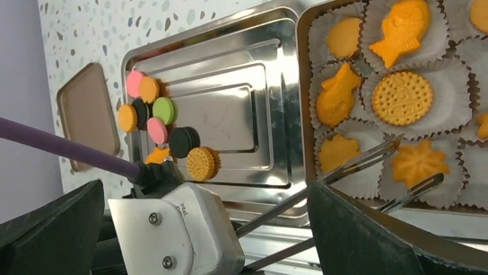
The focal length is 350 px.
### If you slide a sheet of paper down over the printed photo from its top edge, which of the round orange cookie at pixel x=403, y=97 or the orange star-shaped cookie at pixel x=419, y=162 gets hidden first?
A: the orange star-shaped cookie
B: the round orange cookie
B

### Relative to the gripper, which way, right or left in the camera view, is the orange star-shaped cookie at pixel x=419, y=162's sideways misalignment?
A: right
B: left
A

### After a vertical cut through the gripper's center, which piece, left or right, should I keep to hold on to the orange star-shaped cookie at pixel x=419, y=162?
A: right
B: left
A

